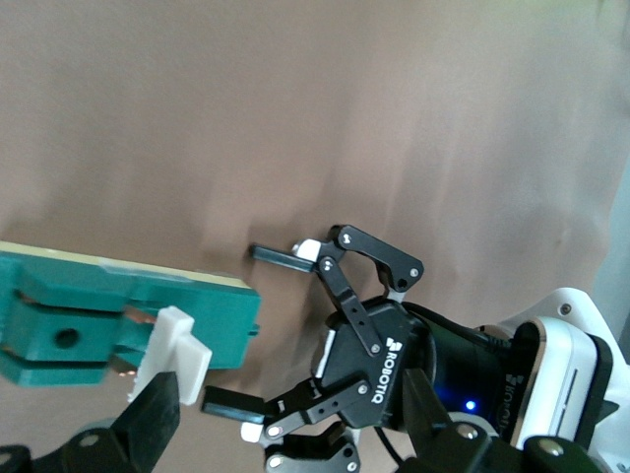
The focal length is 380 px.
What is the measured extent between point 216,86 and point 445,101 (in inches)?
7.37

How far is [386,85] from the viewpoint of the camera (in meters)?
0.265

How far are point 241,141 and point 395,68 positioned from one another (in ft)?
0.417

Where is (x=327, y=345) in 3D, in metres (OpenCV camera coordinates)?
(0.006, 0.062, 0.219)

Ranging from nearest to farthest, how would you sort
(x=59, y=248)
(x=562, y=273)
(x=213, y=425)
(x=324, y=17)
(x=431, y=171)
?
(x=59, y=248) < (x=324, y=17) < (x=213, y=425) < (x=431, y=171) < (x=562, y=273)

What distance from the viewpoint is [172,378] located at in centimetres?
14.3

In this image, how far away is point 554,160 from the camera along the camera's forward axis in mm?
421

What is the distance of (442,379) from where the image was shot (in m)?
0.215

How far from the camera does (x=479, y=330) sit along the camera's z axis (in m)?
0.247

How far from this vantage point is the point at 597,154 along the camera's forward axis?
0.477 metres

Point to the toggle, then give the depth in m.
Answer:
(172, 356), 0.150 m

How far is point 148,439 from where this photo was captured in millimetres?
121

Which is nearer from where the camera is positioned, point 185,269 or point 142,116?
point 142,116

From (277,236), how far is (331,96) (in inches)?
3.78

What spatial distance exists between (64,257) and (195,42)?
12.1 cm

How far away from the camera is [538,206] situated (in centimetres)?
42.4

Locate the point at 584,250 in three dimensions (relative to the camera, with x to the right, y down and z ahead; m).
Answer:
(0.368, 0.018, 0.521)

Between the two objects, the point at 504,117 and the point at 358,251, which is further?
the point at 504,117
